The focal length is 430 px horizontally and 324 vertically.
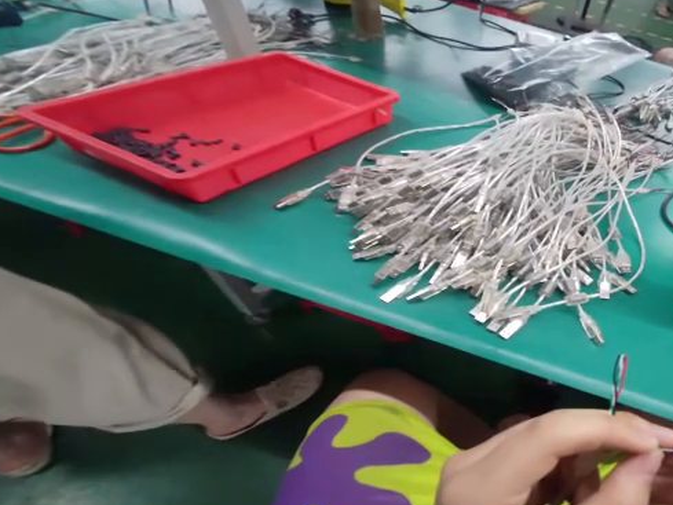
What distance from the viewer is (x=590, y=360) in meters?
0.401

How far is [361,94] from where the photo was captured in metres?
0.750

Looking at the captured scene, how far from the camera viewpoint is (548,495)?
0.181 m

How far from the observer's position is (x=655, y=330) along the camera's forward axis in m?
0.410

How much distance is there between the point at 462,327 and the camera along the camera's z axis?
18.10 inches

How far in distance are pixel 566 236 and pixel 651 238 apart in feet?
0.509

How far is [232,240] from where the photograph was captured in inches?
23.96

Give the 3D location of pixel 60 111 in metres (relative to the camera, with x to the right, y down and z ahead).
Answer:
(-0.285, -0.220, 0.707)

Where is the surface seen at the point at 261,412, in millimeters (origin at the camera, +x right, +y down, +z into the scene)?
(-141, 466, 1145)

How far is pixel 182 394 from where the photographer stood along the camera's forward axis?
97.2cm

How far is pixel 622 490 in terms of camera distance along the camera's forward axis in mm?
140

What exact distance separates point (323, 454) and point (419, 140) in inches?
23.29

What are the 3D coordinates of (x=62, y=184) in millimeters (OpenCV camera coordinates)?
(-288, -109, 720)

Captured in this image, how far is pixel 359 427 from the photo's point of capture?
56.4 cm
